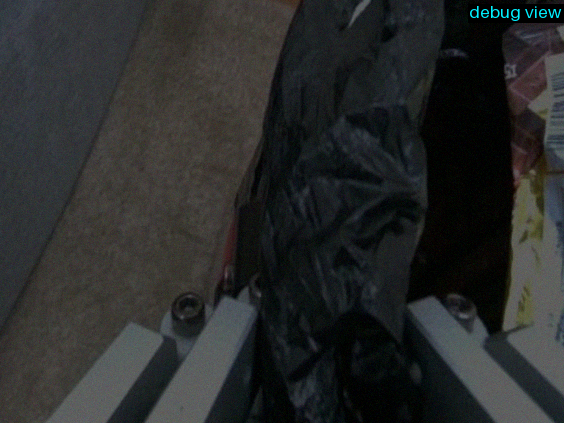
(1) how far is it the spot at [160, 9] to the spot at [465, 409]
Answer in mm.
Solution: roughly 587 mm
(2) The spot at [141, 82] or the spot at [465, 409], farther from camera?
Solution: the spot at [141, 82]
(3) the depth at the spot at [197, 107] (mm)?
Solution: roughly 498 mm
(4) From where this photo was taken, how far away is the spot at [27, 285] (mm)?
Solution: roughly 362 mm
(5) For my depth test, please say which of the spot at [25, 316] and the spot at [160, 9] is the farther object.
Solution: the spot at [160, 9]
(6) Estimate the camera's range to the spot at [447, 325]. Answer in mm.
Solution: roughly 88 mm
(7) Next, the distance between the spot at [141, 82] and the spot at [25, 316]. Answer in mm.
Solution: roughly 255 mm
